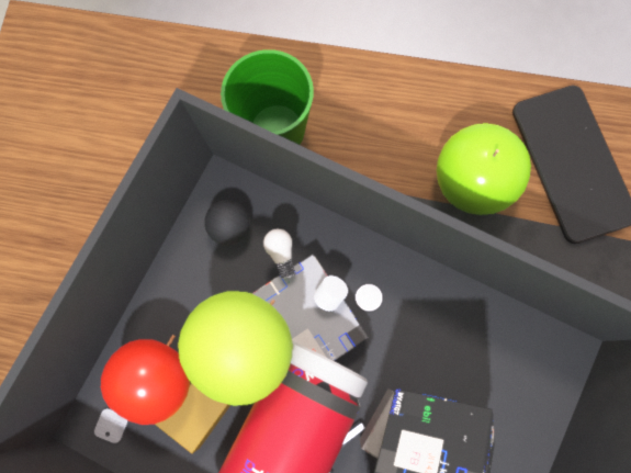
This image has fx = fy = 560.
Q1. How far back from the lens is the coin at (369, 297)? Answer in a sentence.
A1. The distance from the camera to the coin at (369, 297) is 499 millimetres.

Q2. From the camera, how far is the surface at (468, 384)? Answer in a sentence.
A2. The scene depth at the surface at (468, 384) is 482 millimetres.

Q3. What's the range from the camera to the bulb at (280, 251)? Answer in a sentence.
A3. Looking through the camera, the bulb at (280, 251) is about 456 millimetres away.

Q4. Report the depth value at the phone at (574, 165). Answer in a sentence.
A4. From the lens, the phone at (574, 165) is about 514 millimetres away.

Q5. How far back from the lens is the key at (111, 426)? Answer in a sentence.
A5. The picture puts the key at (111, 426) at a depth of 483 millimetres.

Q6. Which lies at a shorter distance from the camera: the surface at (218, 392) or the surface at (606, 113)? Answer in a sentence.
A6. For the surface at (218, 392) versus the surface at (606, 113), closer to the camera is the surface at (218, 392).

